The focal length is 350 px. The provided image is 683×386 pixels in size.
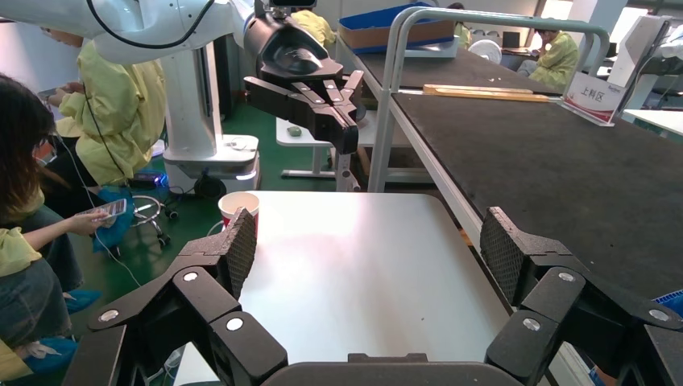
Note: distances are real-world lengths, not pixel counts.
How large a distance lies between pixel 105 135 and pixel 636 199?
1.869 metres

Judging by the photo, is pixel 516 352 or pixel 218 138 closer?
pixel 516 352

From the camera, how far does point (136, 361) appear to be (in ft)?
0.280

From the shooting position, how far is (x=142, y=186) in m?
2.411

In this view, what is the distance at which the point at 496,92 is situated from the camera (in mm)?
1239

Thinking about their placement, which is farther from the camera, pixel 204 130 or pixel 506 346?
pixel 204 130

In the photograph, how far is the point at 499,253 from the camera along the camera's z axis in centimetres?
13.2

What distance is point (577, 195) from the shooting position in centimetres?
65.2

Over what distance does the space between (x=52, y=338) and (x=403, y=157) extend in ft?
4.596

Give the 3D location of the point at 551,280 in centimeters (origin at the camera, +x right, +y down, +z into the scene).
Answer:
(5.7, 2.3, 9.7)

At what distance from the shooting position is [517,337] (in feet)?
0.251

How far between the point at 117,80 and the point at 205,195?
0.993 meters

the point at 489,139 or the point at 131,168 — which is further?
the point at 131,168

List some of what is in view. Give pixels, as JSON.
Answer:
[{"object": "paper cup", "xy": [238, 203]}]

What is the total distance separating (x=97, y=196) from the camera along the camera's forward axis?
1.687 m

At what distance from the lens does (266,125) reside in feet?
11.992

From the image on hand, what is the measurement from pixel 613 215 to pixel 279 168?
2497 millimetres

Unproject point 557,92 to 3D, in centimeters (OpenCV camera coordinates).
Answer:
(83.5, -40.9, 136.1)
